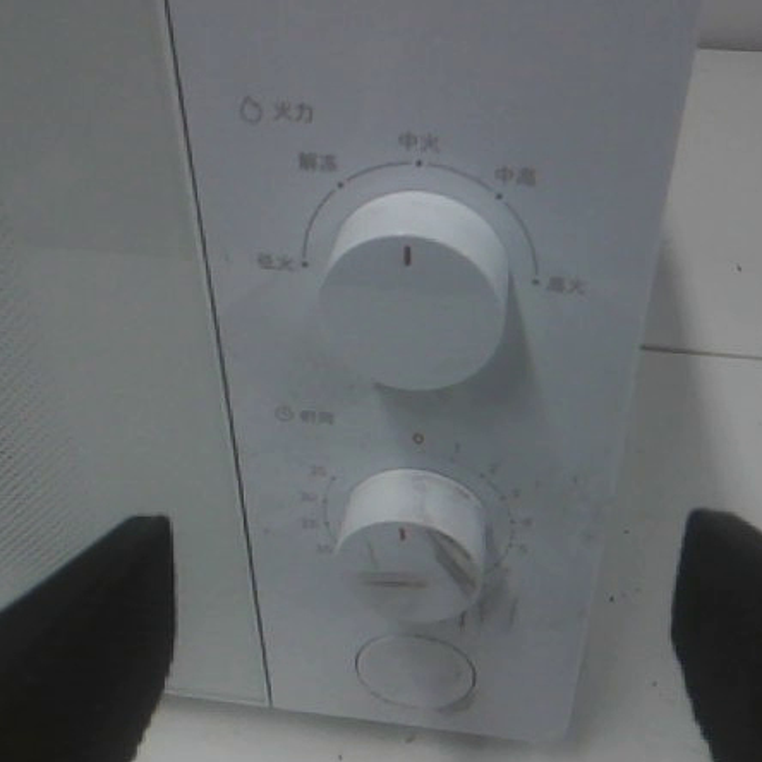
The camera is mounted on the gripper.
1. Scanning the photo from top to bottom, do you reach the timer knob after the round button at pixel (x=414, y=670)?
No
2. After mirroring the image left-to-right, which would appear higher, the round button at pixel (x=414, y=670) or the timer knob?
The timer knob
